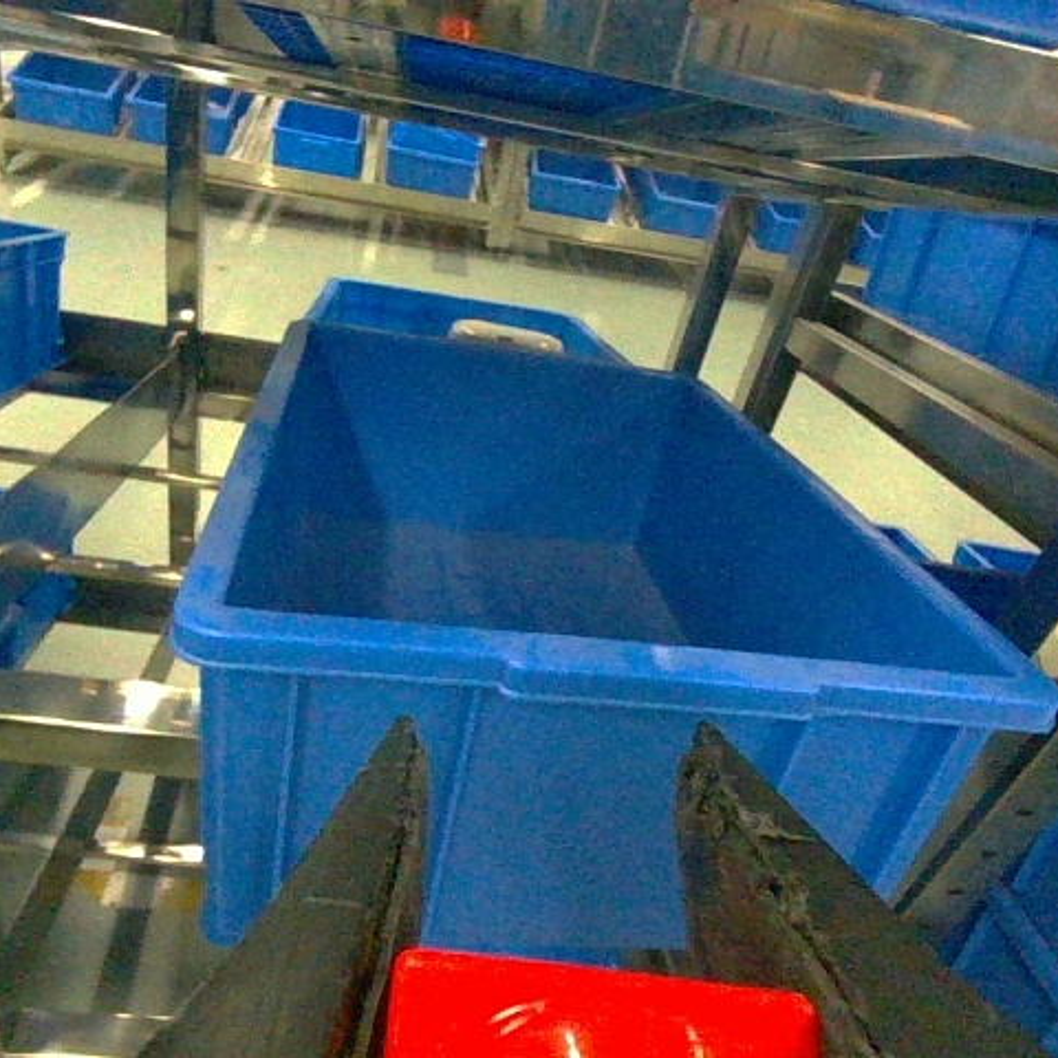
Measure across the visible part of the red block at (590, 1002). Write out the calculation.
Real size ≈ 3.3 cm
Edges: (391, 1002), (807, 1002)
Size in the image = 807 - 391 = 416 px
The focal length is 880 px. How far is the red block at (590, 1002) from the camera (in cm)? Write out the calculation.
Distance = focal length · real size / size in the image = 880 · 3.3 / 416 = 7.0 cm
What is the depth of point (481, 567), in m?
0.75
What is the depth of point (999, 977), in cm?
75.1
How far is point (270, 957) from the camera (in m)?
0.06
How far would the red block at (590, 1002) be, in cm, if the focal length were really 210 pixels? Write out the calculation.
Distance = focal length · real size / size in the image = 210 · 3.3 / 416 = 1.7 cm
